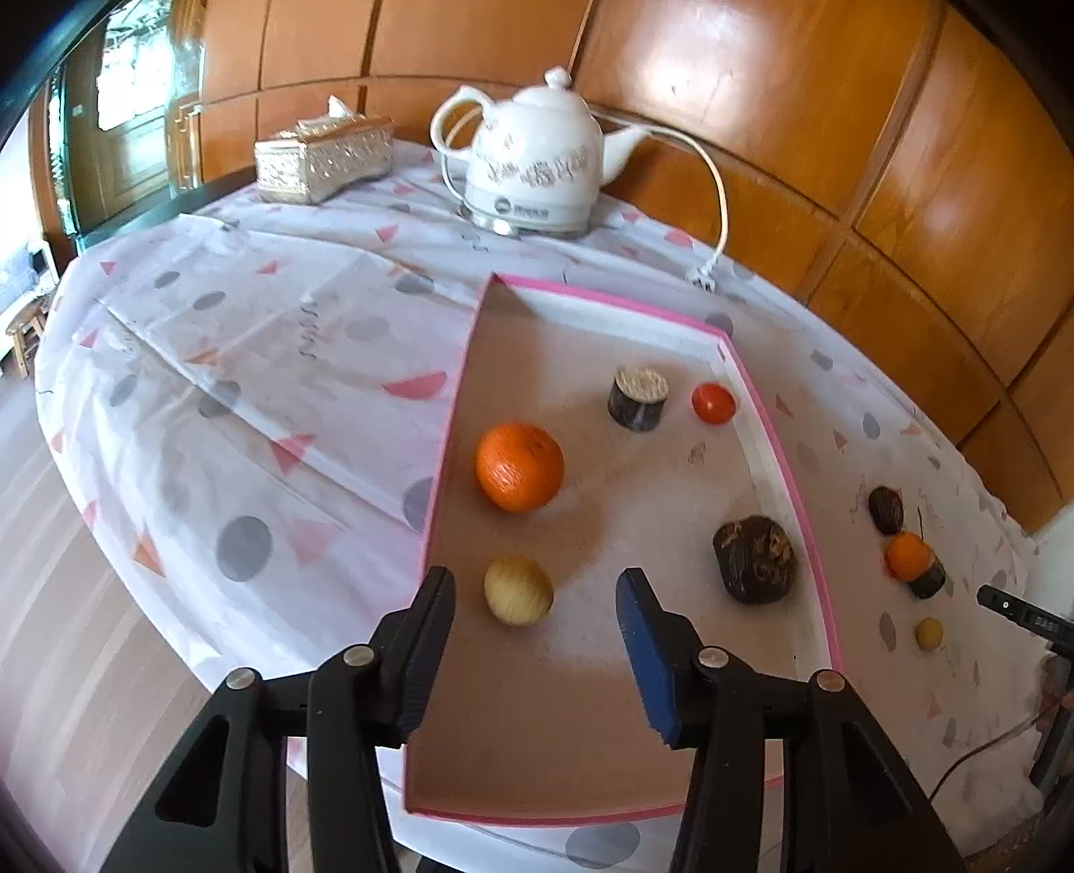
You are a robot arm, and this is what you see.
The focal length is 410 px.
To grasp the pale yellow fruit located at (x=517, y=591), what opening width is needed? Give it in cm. 2.6
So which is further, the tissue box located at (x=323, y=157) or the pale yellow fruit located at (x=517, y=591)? tissue box
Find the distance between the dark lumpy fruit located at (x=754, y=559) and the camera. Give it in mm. 173
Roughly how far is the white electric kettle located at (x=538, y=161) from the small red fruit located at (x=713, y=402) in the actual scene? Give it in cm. 28.9
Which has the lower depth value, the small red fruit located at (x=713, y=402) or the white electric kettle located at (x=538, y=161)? small red fruit
